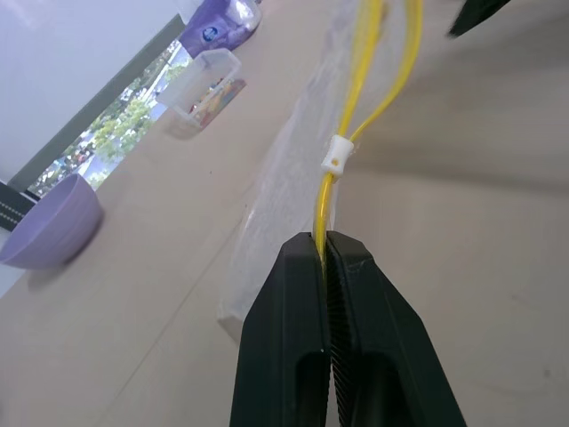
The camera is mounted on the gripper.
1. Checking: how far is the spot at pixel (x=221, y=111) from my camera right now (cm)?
Roughly 38.5 cm from the viewpoint.
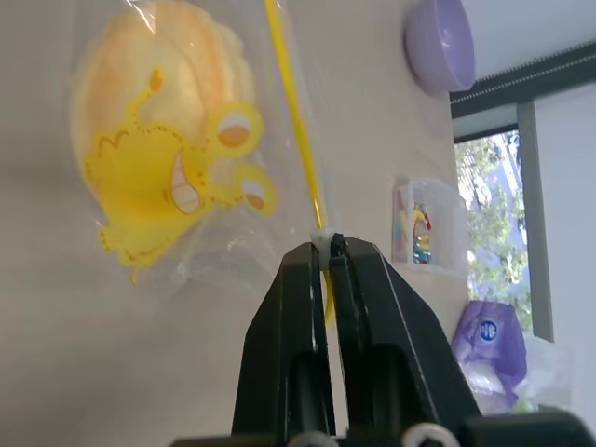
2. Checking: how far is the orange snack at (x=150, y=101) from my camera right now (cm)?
Roughly 13.2 cm from the viewpoint.
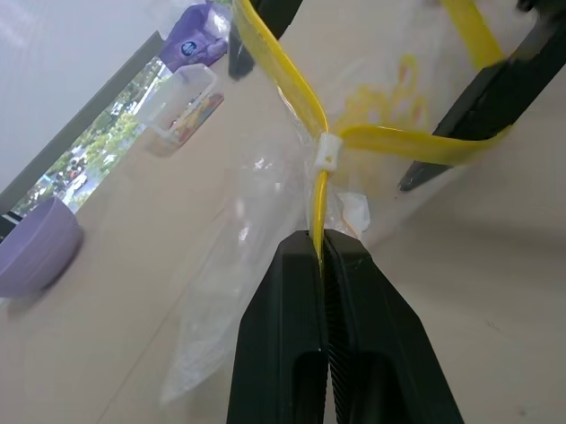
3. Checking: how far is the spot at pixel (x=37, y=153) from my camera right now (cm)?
Roughly 61.8 cm from the viewpoint.
